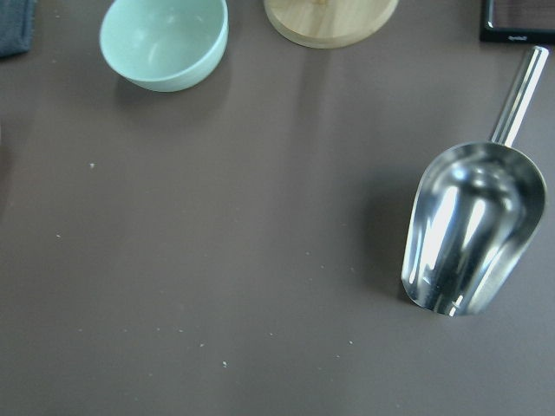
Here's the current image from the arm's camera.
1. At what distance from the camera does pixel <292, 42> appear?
Close to 41.5 centimeters.
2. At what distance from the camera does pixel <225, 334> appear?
Close to 35.1 centimeters.
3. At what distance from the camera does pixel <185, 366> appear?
Close to 34.7 centimeters.
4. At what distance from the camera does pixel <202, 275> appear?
Close to 36.6 centimeters.
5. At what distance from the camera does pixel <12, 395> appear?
Close to 35.8 centimeters.
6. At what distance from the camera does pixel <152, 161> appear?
Close to 40.0 centimeters.
